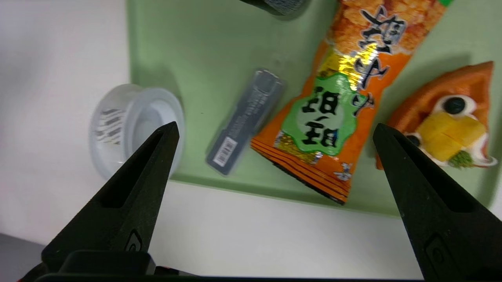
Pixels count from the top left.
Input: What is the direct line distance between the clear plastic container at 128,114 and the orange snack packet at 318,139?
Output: Around 16.5 cm
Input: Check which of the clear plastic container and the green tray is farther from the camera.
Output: The green tray
